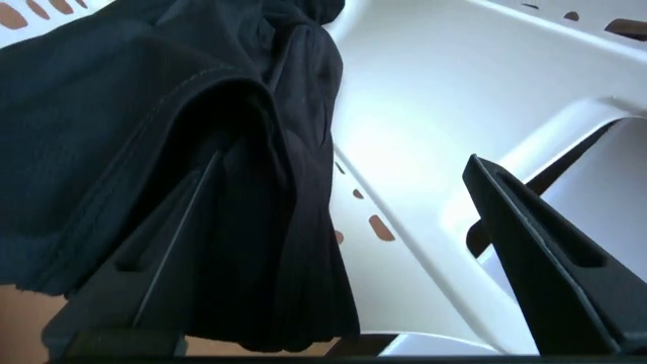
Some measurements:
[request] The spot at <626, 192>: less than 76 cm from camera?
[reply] yes
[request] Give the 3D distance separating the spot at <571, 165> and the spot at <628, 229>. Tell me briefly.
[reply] ~12.2 cm
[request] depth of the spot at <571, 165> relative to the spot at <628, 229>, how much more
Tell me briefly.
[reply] Roughly 7.9 cm farther from the camera.
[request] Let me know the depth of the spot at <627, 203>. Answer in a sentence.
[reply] The spot at <627, 203> sits about 46.0 cm away.
